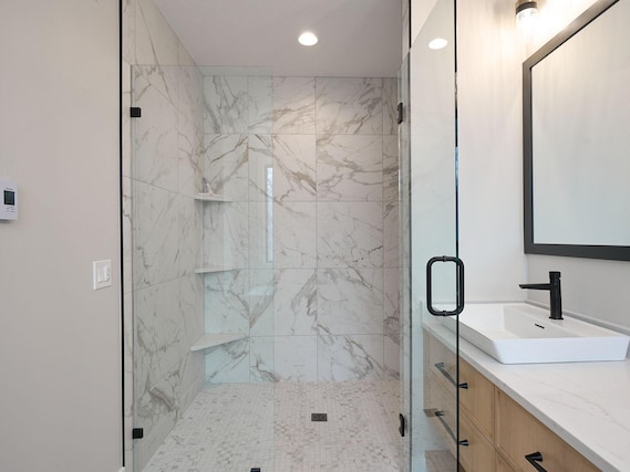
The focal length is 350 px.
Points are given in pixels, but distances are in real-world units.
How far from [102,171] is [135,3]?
0.98 meters

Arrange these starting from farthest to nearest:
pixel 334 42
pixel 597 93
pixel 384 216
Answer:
pixel 384 216
pixel 334 42
pixel 597 93

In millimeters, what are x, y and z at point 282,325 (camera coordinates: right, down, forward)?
(-281, 793, 3153)

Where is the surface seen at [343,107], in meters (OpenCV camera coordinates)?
(0.26, -1.14, 3.14)

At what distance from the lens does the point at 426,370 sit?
162cm

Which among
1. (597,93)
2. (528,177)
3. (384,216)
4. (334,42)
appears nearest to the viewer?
(597,93)

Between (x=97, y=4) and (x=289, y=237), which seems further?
(x=289, y=237)

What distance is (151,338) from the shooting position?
1978 mm

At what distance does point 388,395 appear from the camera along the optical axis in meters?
2.85

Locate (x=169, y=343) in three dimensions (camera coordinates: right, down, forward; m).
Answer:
(-0.84, 0.62, 2.09)

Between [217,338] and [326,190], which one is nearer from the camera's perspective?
[217,338]

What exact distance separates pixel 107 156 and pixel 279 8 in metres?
1.33

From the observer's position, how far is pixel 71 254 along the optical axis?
1.42 m

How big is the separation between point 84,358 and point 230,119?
1296 millimetres

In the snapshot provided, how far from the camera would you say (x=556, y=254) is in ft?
5.58

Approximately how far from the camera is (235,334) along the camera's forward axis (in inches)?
79.8

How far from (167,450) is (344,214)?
2.09 m

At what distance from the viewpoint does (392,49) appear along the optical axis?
103 inches

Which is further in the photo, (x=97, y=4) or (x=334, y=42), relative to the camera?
(x=334, y=42)

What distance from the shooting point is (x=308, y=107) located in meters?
3.14

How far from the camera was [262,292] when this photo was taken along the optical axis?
196 cm

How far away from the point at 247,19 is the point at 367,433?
108 inches

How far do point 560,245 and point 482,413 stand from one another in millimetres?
926
